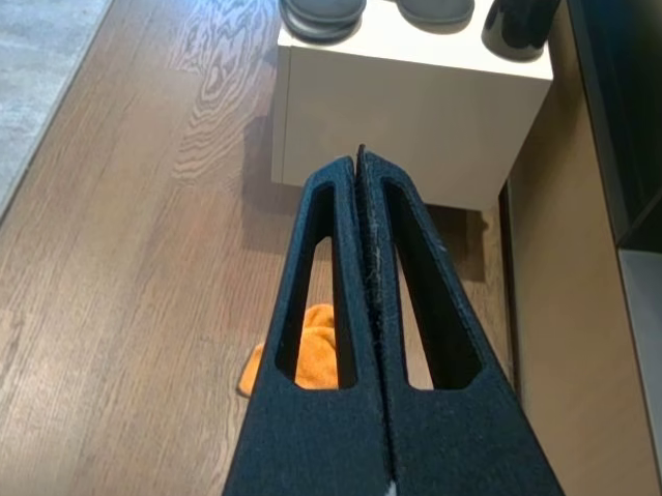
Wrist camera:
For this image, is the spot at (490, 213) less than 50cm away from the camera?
no

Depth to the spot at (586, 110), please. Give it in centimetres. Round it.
90cm

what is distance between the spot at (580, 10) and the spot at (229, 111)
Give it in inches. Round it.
27in

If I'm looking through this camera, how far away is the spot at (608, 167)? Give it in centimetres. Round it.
83cm

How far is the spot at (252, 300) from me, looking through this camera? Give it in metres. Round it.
1.12m

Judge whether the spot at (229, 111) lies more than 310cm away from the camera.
no

